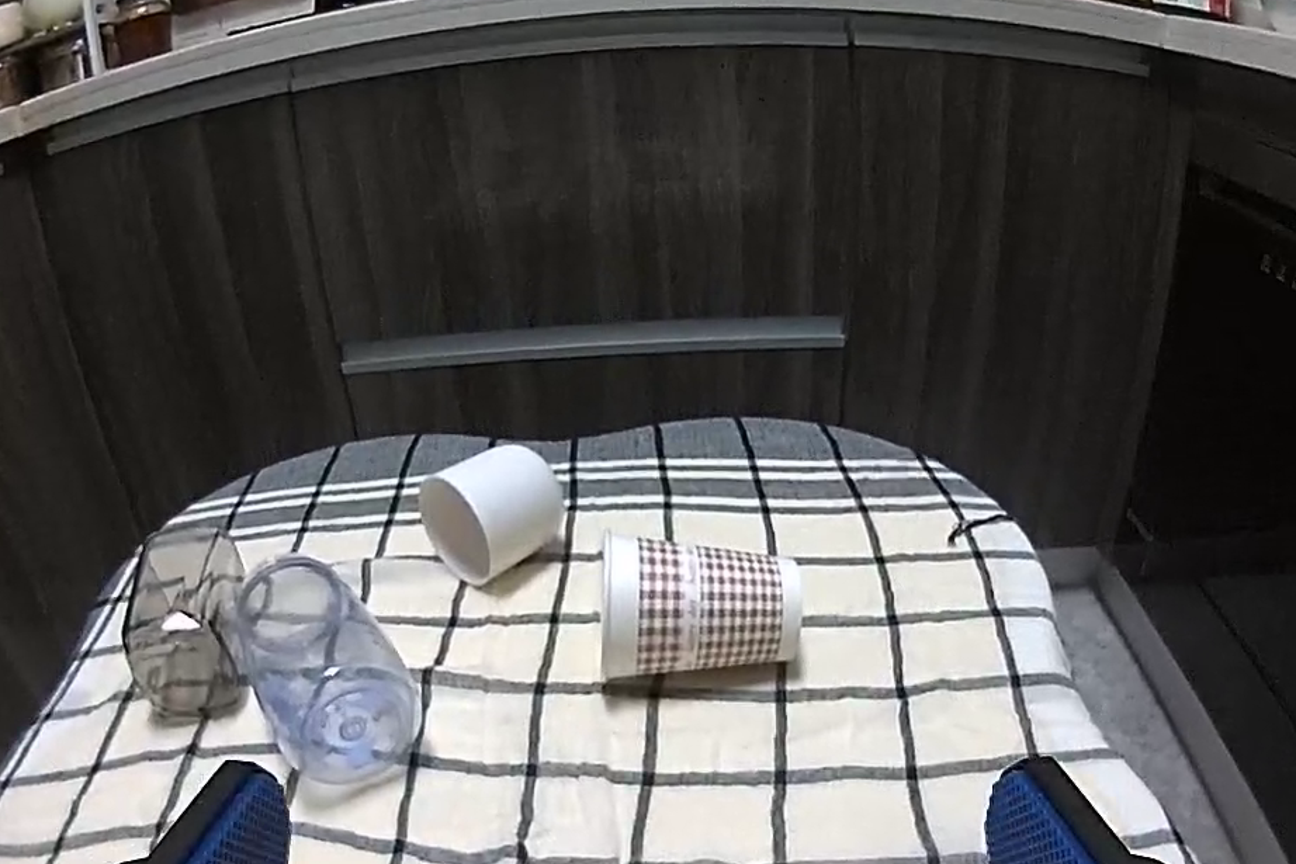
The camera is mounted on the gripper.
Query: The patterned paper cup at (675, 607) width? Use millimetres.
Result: 57 mm
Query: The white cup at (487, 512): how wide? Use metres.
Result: 0.086 m
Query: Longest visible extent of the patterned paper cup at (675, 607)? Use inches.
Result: 3.7 in
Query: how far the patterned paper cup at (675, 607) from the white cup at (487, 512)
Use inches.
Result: 5.1 in
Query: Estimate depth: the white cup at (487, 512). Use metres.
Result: 0.462 m
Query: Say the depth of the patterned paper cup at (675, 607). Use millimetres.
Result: 392 mm
